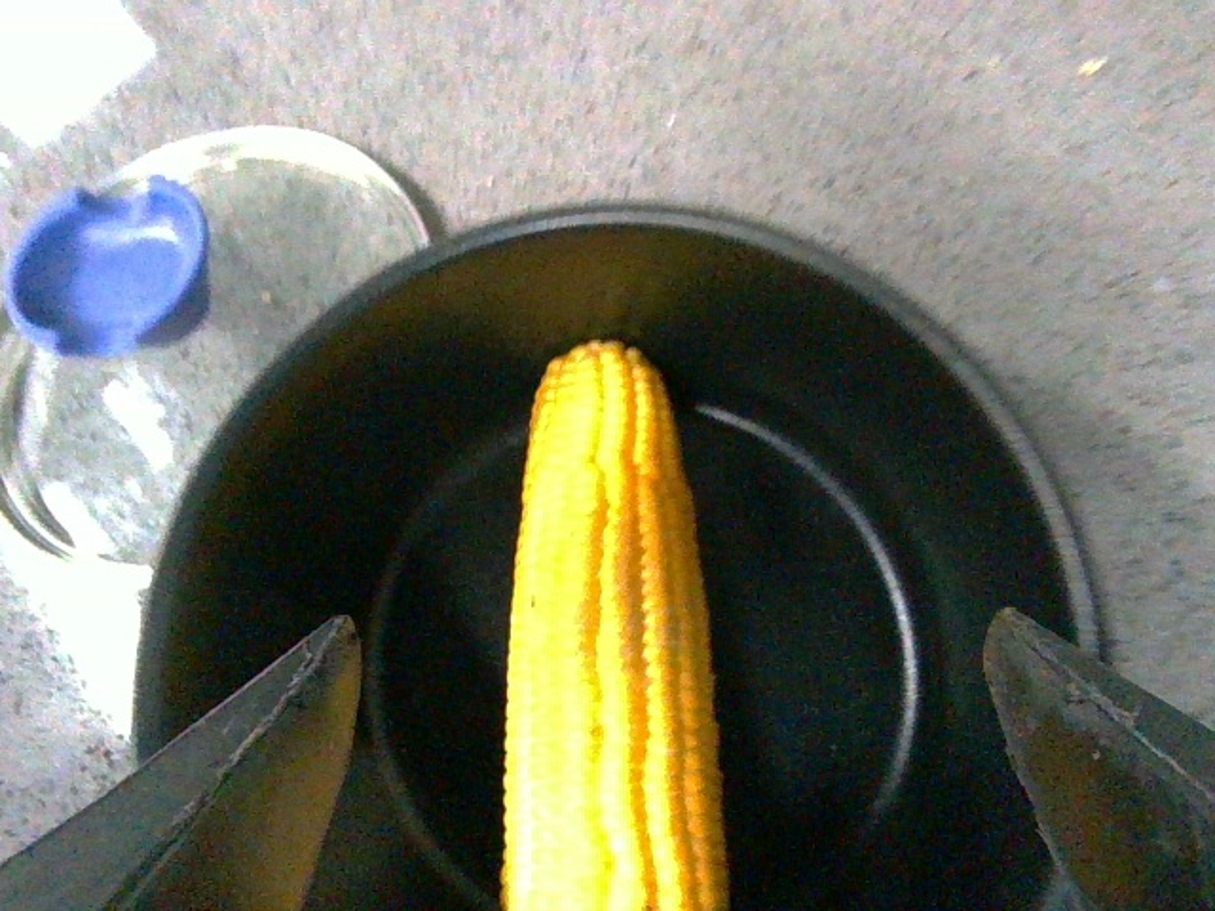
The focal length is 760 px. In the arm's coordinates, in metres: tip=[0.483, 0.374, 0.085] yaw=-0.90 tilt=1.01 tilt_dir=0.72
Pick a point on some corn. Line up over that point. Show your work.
Corn: at (608, 629)
Where the gripper would land: (668, 714)
Offset right in the picture ≈ -0.013 m
Offset up in the picture ≈ 0.016 m
Picture right, in the arm's axes = (cos(yaw), sin(yaw)) = (cos(-0.90), sin(-0.90)) = (0.622, -0.783)
Picture up, in the arm's axes = (-sin(yaw), cos(yaw)) = (0.783, 0.622)
Move = offset right × picture right + offset up × picture up = -0.013 × (0.622, -0.783) + 0.016 × (0.783, 0.622) = (0.004, 0.020) m
Goal = tip + move = (0.483, 0.374) + (0.004, 0.020) = (0.487, 0.394) m
Distance to move = √(0.004² + 0.020²) = 0.02040 m
Lined up to begin with (within 0.02 m)? 0.02040 ≥ 0.02, so no
